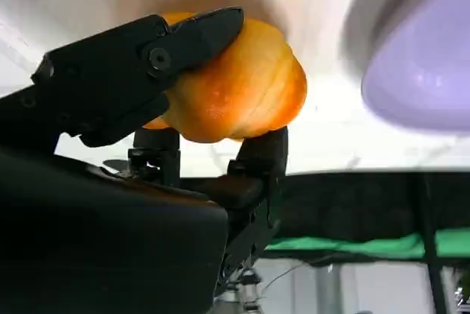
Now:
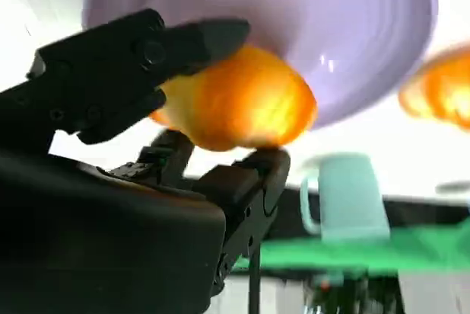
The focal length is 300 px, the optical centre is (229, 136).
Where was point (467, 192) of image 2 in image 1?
out of view
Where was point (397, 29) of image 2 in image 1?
out of view
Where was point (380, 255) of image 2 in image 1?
out of view
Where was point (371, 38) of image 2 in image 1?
out of view
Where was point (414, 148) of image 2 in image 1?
out of view
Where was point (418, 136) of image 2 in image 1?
out of view
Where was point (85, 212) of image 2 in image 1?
on the gripper
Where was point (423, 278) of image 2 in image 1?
out of view
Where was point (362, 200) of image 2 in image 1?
out of view
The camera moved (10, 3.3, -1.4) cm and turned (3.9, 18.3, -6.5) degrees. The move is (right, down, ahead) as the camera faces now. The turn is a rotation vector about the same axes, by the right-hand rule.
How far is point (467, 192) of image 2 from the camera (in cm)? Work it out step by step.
Same point in image 1: out of view, so can't triangulate
Estimated depth: about 49.2 cm
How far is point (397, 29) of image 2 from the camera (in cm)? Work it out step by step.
Same point in image 1: out of view, so can't triangulate
Estimated depth: about 17.2 cm
